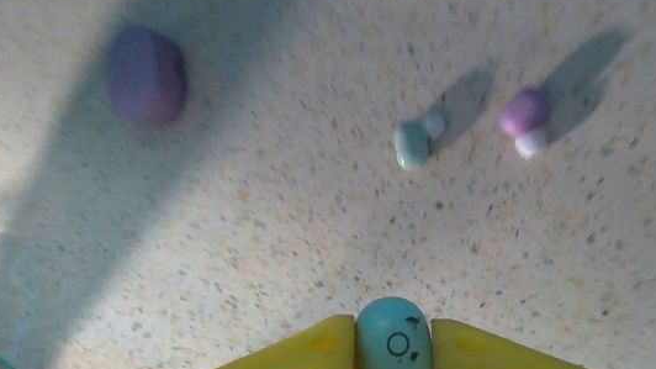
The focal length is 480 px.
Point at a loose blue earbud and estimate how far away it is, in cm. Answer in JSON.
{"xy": [412, 142], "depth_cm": 20.6}
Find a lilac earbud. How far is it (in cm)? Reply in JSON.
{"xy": [525, 117], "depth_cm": 18.8}
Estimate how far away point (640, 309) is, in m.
0.174
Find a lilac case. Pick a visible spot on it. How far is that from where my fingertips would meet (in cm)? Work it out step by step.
Where the fingertips would meet: at (396, 344), depth ≈ 9.3 cm
Lilac case: at (146, 74), depth ≈ 26.7 cm
Ahead = object depth - fingertip depth = 26.7 - 9.3 = 17.4 cm
Right of the fingertips ≈ -13.7 cm
Down from the fingertips ≈ -8.5 cm
Total distance = √(ahead² + right² + down²) = √(17.4² + (-13.7)² + (-8.5)²) = 23.7 cm
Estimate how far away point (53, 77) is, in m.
0.348
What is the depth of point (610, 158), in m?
0.185
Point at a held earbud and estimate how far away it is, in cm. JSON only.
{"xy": [393, 346], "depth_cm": 8.5}
